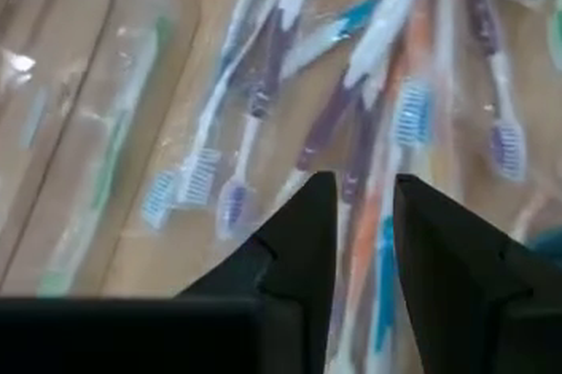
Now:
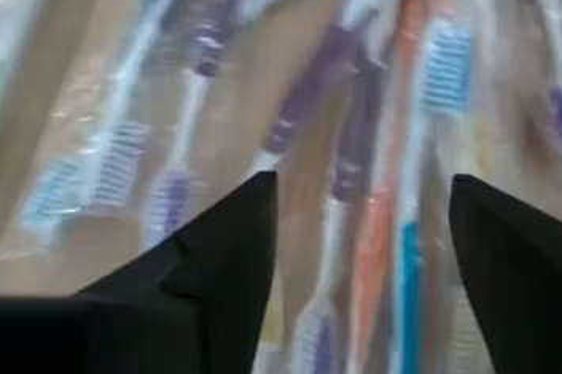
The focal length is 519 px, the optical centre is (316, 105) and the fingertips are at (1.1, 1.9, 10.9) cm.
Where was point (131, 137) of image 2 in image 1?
[209, 159]
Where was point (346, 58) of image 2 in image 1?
[349, 106]
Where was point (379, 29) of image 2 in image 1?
[372, 86]
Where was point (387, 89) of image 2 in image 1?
[377, 127]
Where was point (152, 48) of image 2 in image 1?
[222, 99]
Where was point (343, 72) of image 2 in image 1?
[347, 116]
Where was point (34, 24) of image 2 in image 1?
[148, 84]
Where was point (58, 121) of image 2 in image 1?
[163, 148]
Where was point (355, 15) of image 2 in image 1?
[353, 79]
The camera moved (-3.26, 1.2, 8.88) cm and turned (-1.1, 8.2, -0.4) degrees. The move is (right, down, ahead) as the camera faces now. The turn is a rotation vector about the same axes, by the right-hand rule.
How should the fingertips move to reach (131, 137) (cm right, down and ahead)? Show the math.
Match in image 1: (209, 159)
Lens distortion: small, but the parallax is too slight for a reliable depth
Depth by eye ≈ 18.8 cm
Right of the camera = (x - centre x) × depth / focal length = (131 - 316) × 18.8 / 519 = -6.7 cm
Down from the camera = (y - centre y) × depth / focal length = (137 - 105) × 18.8 / 519 = 1.2 cm
From the fingertips = (right, down, depth) - fingertips = (-6.7, 1.2, 18.8) - (1.1, 1.9, 10.9) = (-7.8, -0.7, 7.9) cm
Between the fingers? no
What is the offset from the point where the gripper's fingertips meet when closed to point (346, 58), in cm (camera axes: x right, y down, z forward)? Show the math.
Match in image 1: (349, 106)
Lens distortion: small
Without the rotation = (349, 106) rotated by (1.1, -8.2, 0.4) degrees = (275, 96)
Disparity in x = 275 - 346 = -71 px
Pixels from centre = 275 - 316 = -41 px
Depth = (focal length × move right - pixels from centre × move ahead) / disparity = (519 × (-3.26) - (-41) × 8.88) / (-71) = (-1691.94 - (-364.08)) / (-71) = -1327.86 / (-71) = 18.7 cm
Right of the camera = (x - centre x) × depth / focal length = (346 - 316) × 18.7 / 519 = 1.1 cm
Down from the camera = (y - centre y) × depth / focal length = (58 - 105) × 18.7 / 519 = -1.7 cm
From the fingertips = (right, down, depth) - fingertips = (1.1, -1.7, 18.7) - (1.1, 1.9, 10.9) = (0.0, -3.6, 7.8) cm
Between the fingers? no
